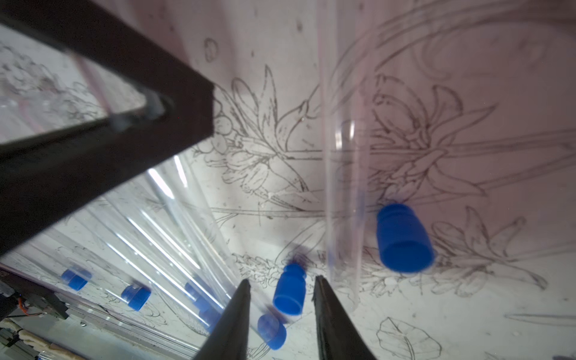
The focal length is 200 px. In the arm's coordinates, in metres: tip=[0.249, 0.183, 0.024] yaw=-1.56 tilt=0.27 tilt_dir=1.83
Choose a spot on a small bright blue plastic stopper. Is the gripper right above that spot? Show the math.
Small bright blue plastic stopper: at (288, 289)
Where the gripper would land: (285, 288)
Gap right in the picture ~ 0.002 m
Gap up in the picture ~ 0.000 m
Picture right, in the arm's axes = (cos(yaw), sin(yaw)) = (cos(-1.56), sin(-1.56)) = (0.011, -1.000)
Picture up, in the arm's axes = (-sin(yaw), cos(yaw)) = (1.000, 0.011)
Move = gap right * picture right + gap up * picture up = 0.002 * (0.011, -1.000) + 0.000 * (1.000, 0.011) = (0.000, -0.002) m
New position = tip + move = (0.249, 0.183) + (0.000, -0.002) = (0.249, 0.181) m
Length of the move = sqrt(0.000**2 + (-0.002)**2) = 0.002 m
Lined up (within 0.02 m)? 0.002 < 0.02, so yes
